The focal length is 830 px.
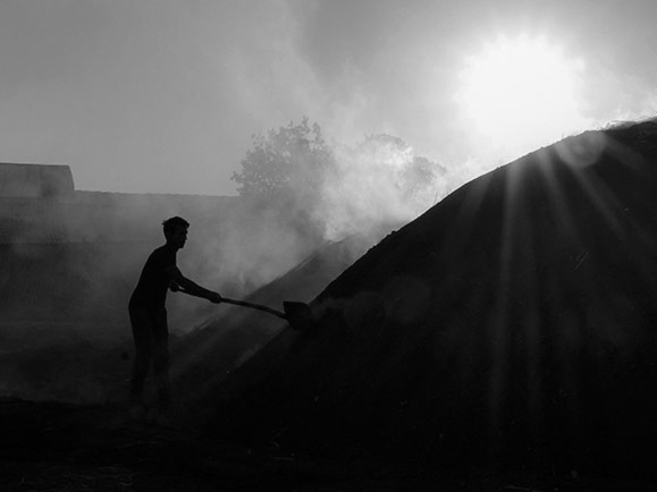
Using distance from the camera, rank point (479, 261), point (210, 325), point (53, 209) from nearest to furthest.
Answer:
point (479, 261)
point (210, 325)
point (53, 209)

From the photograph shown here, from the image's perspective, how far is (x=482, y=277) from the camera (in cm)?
780

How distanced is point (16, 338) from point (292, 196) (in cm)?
1281

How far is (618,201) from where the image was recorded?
773cm

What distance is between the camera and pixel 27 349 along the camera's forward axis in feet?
55.5

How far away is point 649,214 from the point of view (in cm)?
742

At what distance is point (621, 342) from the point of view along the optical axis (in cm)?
642

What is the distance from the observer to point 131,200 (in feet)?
147

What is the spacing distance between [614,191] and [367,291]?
9.01 feet

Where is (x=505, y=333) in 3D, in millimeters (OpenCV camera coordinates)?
(1528, 759, 7097)

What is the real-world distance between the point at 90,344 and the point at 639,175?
1135 centimetres

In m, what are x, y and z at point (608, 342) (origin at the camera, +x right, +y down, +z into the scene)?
(2.22, 0.77, 6.48)

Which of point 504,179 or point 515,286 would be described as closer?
point 515,286

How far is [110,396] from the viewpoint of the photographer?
436 inches

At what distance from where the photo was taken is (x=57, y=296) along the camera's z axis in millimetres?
29502

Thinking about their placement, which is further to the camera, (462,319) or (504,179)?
(504,179)

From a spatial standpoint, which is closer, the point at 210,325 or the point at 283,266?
the point at 210,325

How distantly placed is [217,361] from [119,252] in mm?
22534

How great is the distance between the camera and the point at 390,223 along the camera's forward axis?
1594 cm

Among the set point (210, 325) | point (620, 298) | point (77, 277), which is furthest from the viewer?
point (77, 277)

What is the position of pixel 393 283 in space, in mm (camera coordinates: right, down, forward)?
(680, 398, 8673)

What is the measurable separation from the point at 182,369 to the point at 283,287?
339 centimetres

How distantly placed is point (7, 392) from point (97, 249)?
22315 millimetres
